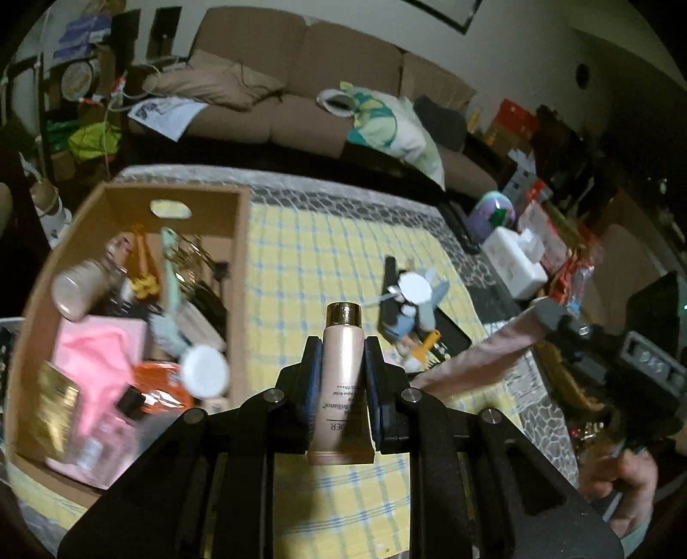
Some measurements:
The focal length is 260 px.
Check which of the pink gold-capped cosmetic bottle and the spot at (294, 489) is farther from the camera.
The spot at (294, 489) is further.
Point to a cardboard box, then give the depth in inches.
(241, 258), 9.5 inches
